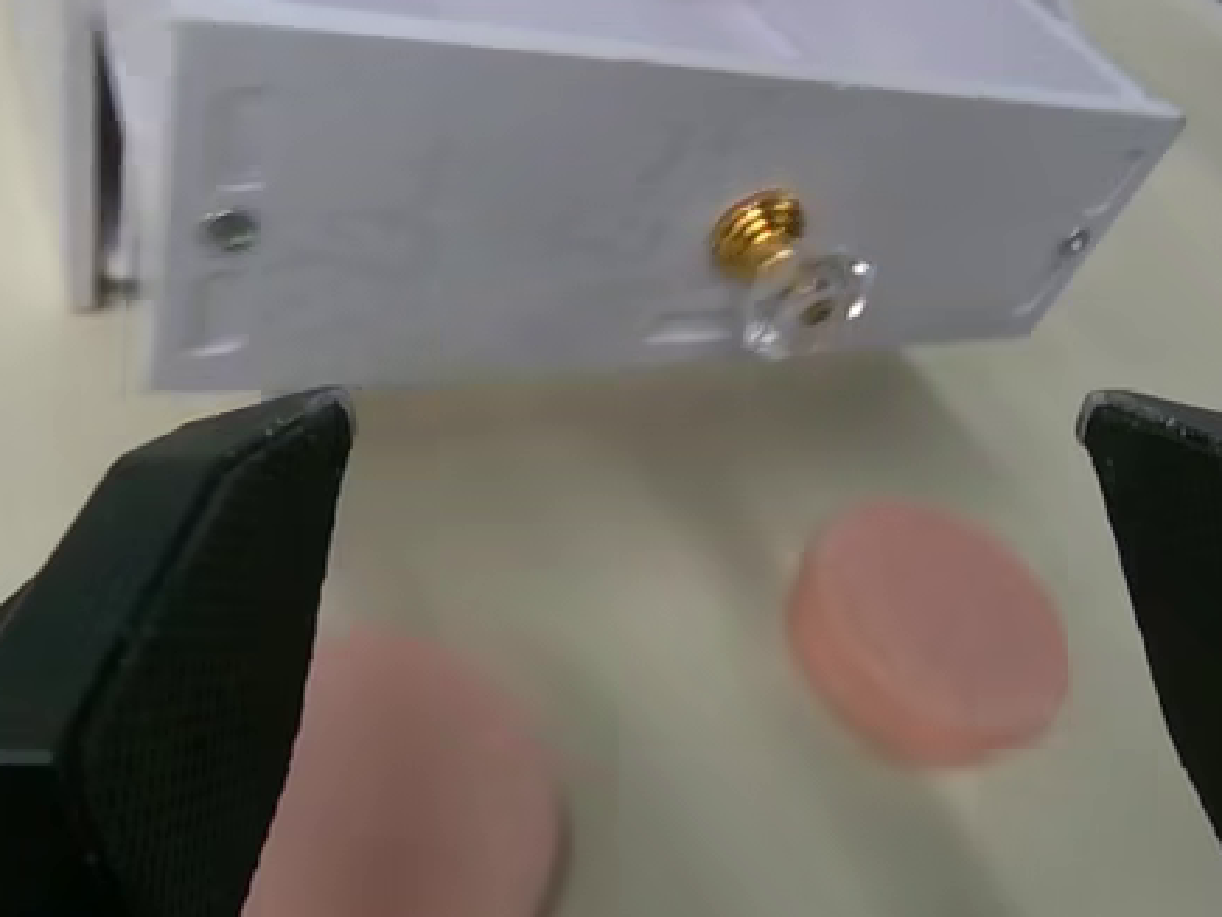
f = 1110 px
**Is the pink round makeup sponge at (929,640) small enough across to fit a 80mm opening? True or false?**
true

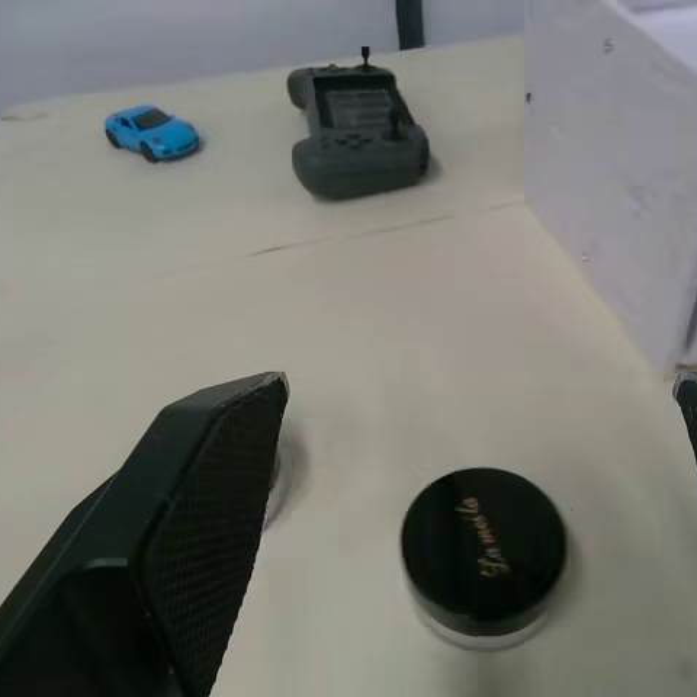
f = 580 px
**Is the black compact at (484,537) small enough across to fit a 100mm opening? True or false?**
true

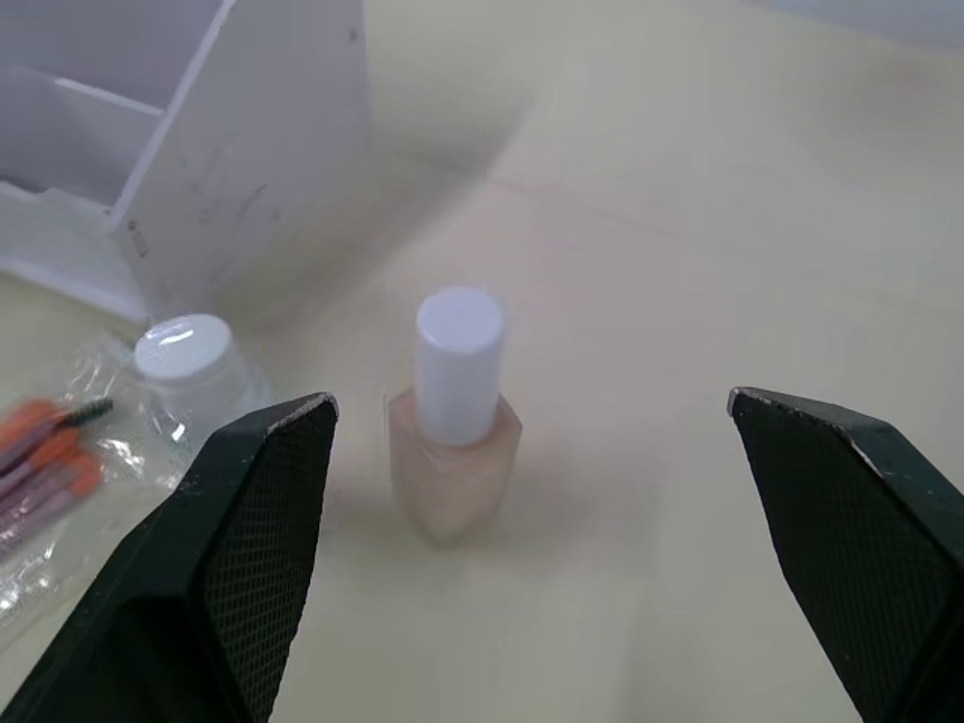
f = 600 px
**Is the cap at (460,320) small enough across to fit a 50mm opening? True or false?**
true

